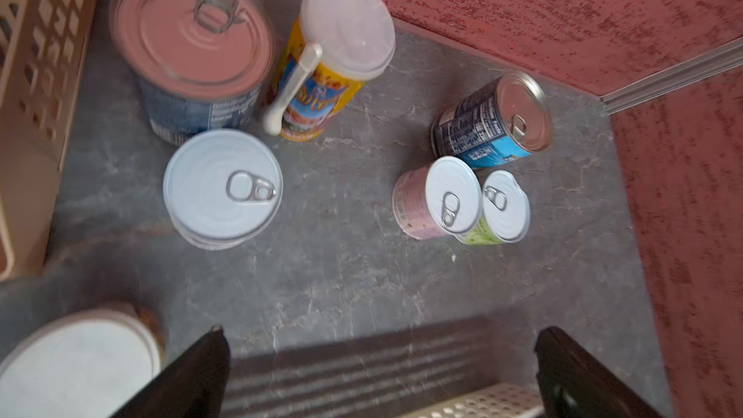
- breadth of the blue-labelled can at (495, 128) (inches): 3
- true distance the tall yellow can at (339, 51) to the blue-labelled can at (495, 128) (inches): 7
